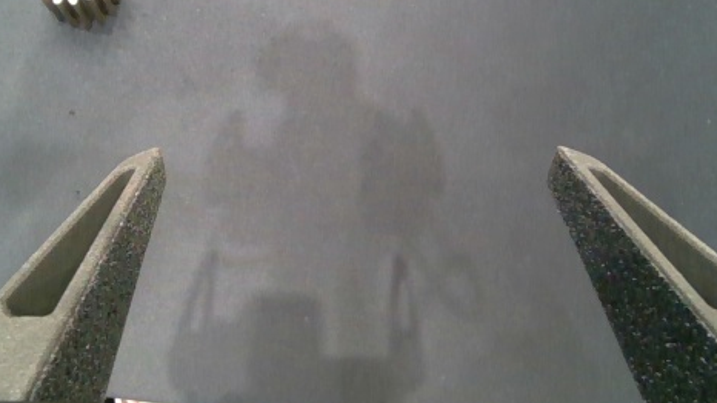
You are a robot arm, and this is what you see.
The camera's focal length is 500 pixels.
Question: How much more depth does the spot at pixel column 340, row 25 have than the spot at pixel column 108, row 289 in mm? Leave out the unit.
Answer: 206

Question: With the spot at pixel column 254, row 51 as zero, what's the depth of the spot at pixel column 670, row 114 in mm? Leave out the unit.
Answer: 45

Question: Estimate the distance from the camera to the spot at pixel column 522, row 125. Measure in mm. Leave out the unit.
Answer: 306

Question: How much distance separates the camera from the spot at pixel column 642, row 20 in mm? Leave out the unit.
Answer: 334

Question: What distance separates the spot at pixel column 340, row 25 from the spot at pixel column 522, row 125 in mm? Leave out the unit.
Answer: 123

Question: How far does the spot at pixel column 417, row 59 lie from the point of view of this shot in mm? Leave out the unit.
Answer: 300

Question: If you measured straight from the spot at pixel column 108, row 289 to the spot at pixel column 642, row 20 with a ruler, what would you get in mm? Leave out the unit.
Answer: 360

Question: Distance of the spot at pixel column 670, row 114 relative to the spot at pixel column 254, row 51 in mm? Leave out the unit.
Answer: 258

